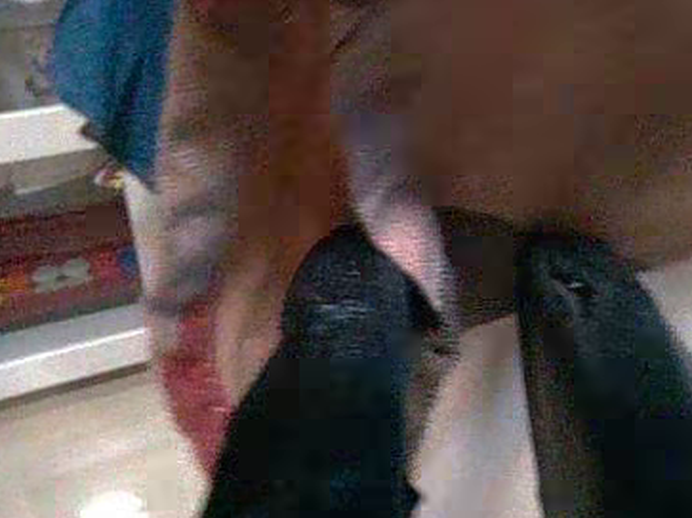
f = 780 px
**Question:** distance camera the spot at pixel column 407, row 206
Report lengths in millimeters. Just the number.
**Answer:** 82

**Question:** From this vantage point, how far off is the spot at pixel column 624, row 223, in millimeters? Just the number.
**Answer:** 91

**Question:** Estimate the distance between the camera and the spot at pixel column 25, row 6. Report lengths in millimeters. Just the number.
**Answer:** 898

